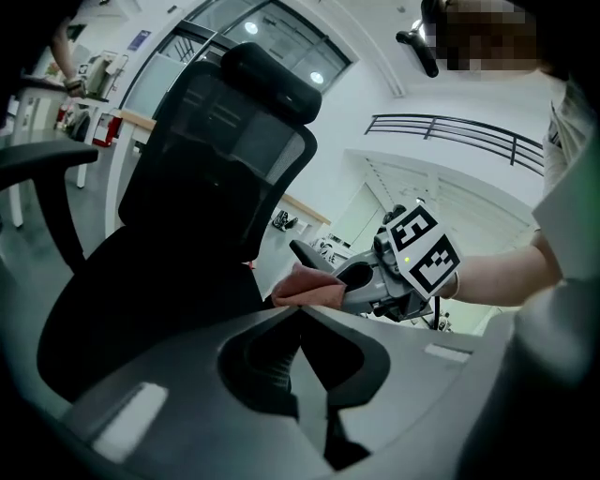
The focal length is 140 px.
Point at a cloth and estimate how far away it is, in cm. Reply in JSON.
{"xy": [307, 285], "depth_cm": 18.4}
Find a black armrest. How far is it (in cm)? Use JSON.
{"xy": [305, 252], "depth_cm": 35.1}
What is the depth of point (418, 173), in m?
2.04
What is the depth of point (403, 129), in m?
1.93
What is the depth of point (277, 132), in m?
0.40
